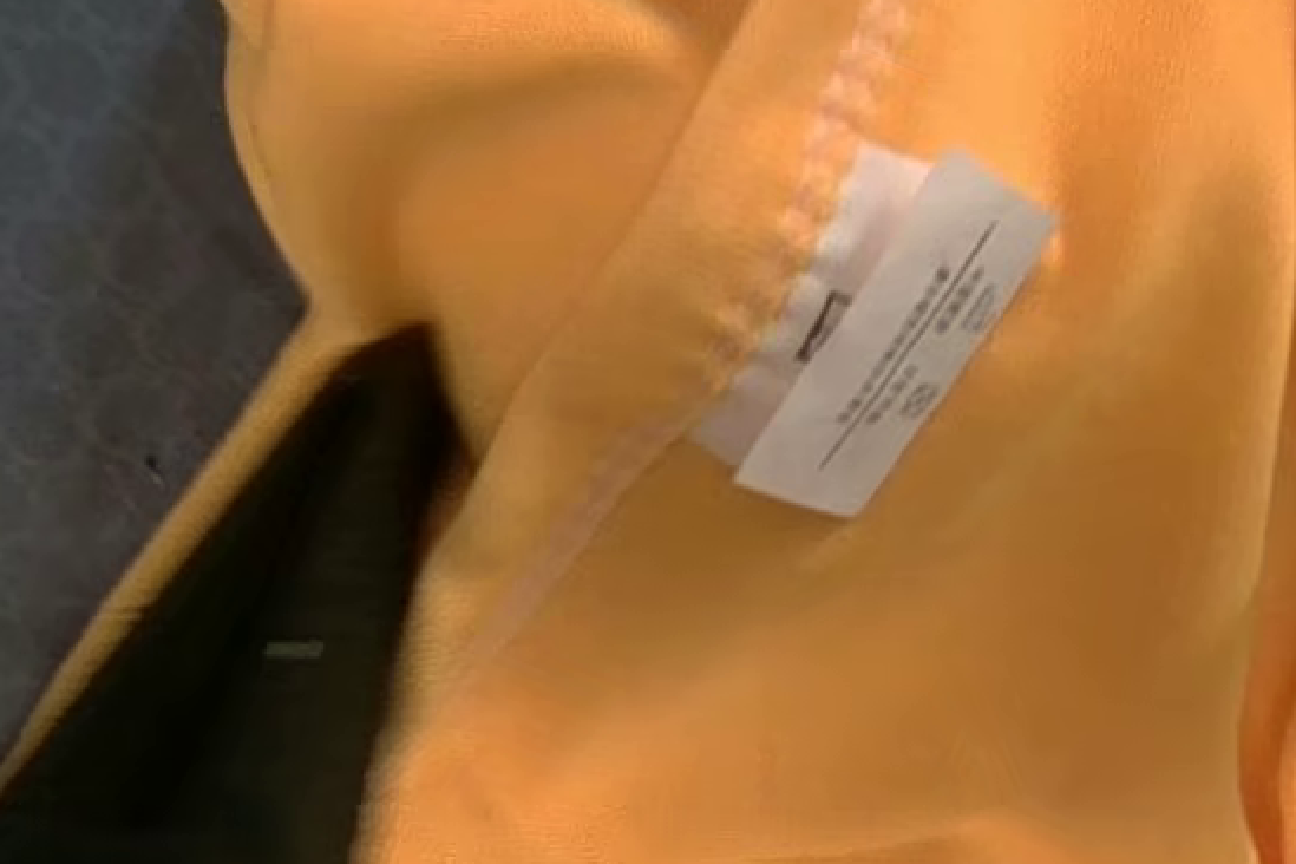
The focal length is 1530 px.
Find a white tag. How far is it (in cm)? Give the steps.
Pixel: (971, 237)
Endpoints: (794, 501), (1005, 185)
Size in the image = sqrt((1005 - 794)^2 + (501 - 185)^2) = 380 px
True size ≈ 2.6 cm
Depth = focal length * true size / size in the image = 1530 * 2.6 / 380 = 10.5 cm
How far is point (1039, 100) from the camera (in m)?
0.106
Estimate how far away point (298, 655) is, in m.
0.087
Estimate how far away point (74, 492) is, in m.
0.137
